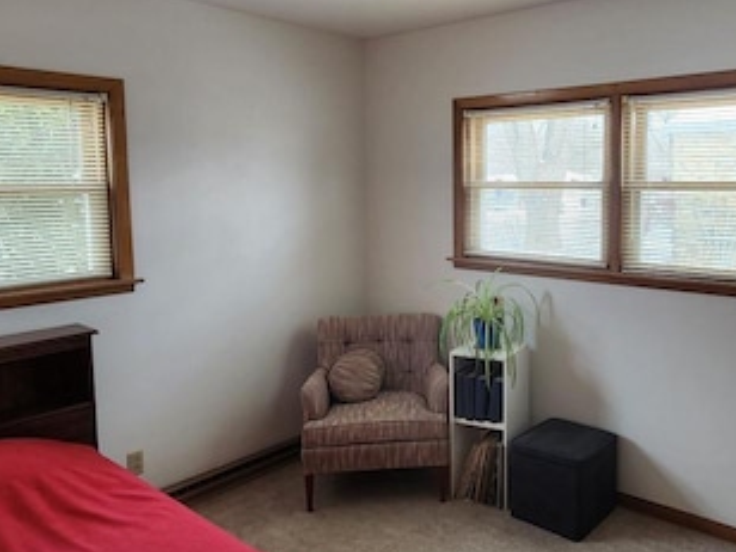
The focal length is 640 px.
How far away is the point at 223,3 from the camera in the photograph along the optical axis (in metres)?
3.51

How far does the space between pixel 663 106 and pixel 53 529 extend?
9.37 feet

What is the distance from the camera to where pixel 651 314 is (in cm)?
293

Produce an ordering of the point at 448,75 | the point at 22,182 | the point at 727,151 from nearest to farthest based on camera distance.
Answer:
the point at 727,151 → the point at 22,182 → the point at 448,75

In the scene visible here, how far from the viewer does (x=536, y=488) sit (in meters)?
3.02

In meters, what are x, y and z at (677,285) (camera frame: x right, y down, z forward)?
(1.45, 0.05, 2.79)

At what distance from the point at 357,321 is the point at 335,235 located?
0.63 meters

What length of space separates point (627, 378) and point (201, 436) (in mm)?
2253

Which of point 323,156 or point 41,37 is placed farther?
point 323,156

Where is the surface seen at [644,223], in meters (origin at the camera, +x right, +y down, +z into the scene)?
(1.37, -0.26, 2.96)

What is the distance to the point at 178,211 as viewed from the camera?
11.6ft

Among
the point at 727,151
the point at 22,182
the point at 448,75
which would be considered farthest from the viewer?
the point at 448,75

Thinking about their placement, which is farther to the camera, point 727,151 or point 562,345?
point 562,345

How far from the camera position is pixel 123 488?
248 centimetres

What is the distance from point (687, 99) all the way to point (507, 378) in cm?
162

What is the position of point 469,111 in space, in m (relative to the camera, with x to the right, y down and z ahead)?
(0.62, -0.97, 3.67)

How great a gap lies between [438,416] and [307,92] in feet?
6.76

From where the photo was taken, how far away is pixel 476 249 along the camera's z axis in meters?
3.77

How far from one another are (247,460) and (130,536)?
1784 millimetres

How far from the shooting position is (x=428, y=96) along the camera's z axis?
3866mm

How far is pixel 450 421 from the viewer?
3.38 meters

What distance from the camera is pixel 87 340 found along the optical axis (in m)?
3.10

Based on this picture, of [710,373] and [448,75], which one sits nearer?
[710,373]
